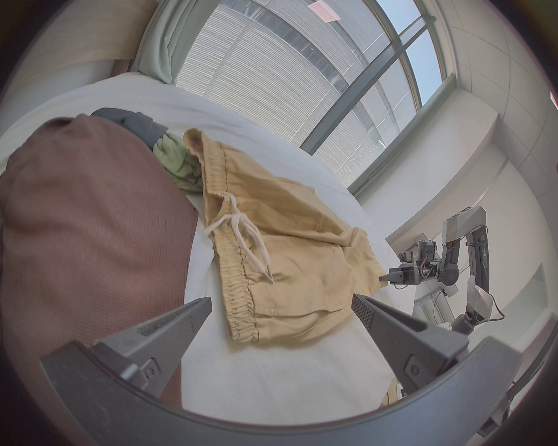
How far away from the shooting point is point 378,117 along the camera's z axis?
1.303m

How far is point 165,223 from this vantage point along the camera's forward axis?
0.132m

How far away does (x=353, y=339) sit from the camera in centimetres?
20.6

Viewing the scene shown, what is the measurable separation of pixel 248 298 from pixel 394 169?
7.583ft

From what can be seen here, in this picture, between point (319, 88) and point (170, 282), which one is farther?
point (319, 88)

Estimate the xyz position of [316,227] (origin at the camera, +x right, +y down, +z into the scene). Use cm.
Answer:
(7.6, 0.8, 29.9)

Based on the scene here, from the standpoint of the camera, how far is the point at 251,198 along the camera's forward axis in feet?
0.738

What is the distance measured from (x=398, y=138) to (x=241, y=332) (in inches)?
92.70

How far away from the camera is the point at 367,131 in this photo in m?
1.425

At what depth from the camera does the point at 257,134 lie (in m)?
0.701

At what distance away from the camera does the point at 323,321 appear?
7.55 inches

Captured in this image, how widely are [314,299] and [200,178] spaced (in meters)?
0.253

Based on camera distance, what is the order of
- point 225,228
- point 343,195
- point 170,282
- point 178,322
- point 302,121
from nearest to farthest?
point 178,322 < point 170,282 < point 225,228 < point 343,195 < point 302,121

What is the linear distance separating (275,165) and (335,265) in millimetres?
396

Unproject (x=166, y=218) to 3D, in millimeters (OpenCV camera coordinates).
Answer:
(-119, -5, 136)

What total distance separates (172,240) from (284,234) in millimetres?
179

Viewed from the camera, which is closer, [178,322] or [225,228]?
[178,322]

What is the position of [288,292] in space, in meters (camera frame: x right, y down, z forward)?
(0.013, 0.092, 0.188)

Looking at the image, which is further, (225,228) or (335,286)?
(335,286)

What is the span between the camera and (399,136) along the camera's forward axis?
4.657 feet

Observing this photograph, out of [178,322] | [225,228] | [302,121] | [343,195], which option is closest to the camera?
[178,322]

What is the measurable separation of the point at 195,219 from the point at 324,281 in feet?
0.727

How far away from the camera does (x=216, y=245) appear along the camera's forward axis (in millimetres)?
171
